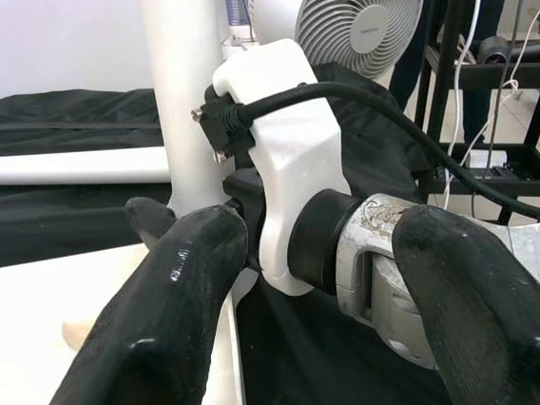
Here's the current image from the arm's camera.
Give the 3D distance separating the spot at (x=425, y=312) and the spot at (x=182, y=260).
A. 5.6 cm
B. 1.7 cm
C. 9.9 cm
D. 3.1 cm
A
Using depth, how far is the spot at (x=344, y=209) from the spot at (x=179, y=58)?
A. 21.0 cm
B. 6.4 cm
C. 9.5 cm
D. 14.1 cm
D
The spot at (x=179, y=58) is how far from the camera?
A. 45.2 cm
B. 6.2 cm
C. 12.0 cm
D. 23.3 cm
D
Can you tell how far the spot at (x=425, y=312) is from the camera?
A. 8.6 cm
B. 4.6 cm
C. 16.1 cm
A
